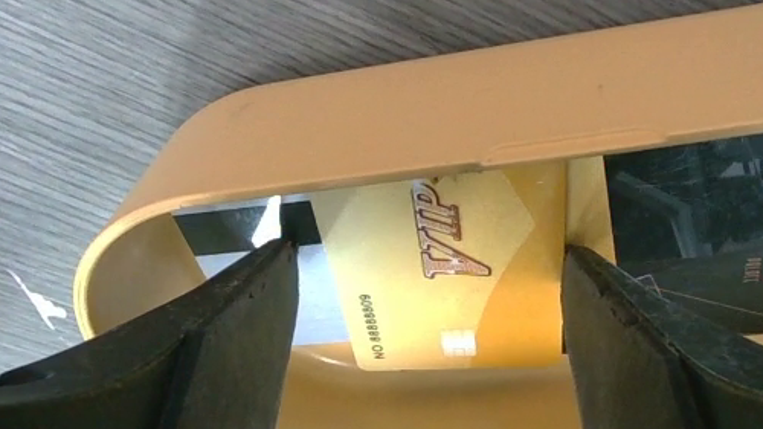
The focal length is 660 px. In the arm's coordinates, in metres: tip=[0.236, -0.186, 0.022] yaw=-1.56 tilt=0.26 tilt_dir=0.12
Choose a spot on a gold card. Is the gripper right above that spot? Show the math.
Gold card: at (447, 266)
Going straight down, the gripper lands at: (426, 254)
Gap right in the image ≈ 0.005 m
Gap up in the image ≈ -0.004 m
Image right, in the arm's axes = (cos(yaw), sin(yaw)) = (cos(-1.56), sin(-1.56)) = (0.011, -1.000)
Image up, in the arm's axes = (-sin(yaw), cos(yaw)) = (1.000, 0.011)
Move = gap right × image right + gap up × image up = 0.005 × (0.011, -1.000) + (-0.004) × (1.000, 0.011) = (-0.004, -0.005) m
Goal = tip + move = (0.236, -0.186) + (-0.004, -0.005) = (0.232, -0.191) m
Distance to move = √((-0.004)² + (-0.005)²) = 0.006 m
Lined up (within 0.02 m)? 0.006 < 0.02, so yes
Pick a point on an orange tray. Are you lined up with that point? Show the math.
Orange tray: at (646, 92)
Going straight down, the gripper lands at: (426, 254)
Gap right in the image ≈ 0.035 m
Gap up in the image ≈ 0.054 m
Image right, in the arm's axes = (cos(yaw), sin(yaw)) = (cos(-1.56), sin(-1.56)) = (0.011, -1.000)
Image up, in the arm's axes = (-sin(yaw), cos(yaw)) = (1.000, 0.011)
Move = gap right × image right + gap up × image up = 0.035 × (0.011, -1.000) + 0.054 × (1.000, 0.011) = (0.054, -0.034) m
Goal = tip + move = (0.236, -0.186) + (0.054, -0.034) = (0.290, -0.220) m
Distance to move = √(0.054² + (-0.034)²) = 0.064 m
Lined up (within 0.02 m)? 0.064 ≥ 0.02, so no
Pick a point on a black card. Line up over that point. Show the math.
Black card: at (737, 220)
Going straight down, the gripper lands at: (426, 254)
Gap right in the image ≈ 0.067 m
Gap up in the image ≈ 0.011 m
Image right, in the arm's axes = (cos(yaw), sin(yaw)) = (cos(-1.56), sin(-1.56)) = (0.011, -1.000)
Image up, in the arm's axes = (-sin(yaw), cos(yaw)) = (1.000, 0.011)
Move = gap right × image right + gap up × image up = 0.067 × (0.011, -1.000) + 0.011 × (1.000, 0.011) = (0.012, -0.067) m
Goal = tip + move = (0.236, -0.186) + (0.012, -0.067) = (0.248, -0.253) m
Distance to move = √(0.012² + (-0.067)²) = 0.068 m
Already lined up (within 0.02 m)? 0.068 ≥ 0.02, so no
